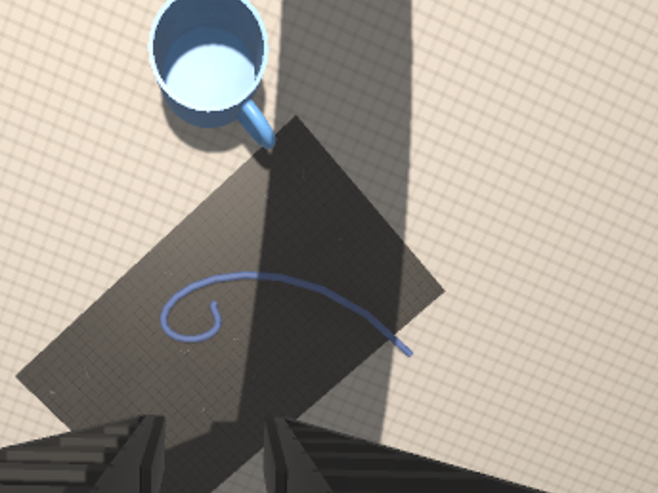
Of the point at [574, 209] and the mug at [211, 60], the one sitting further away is the point at [574, 209].
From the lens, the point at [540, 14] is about 484 millimetres away.
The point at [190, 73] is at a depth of 417 millimetres.
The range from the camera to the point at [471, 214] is 485 millimetres.
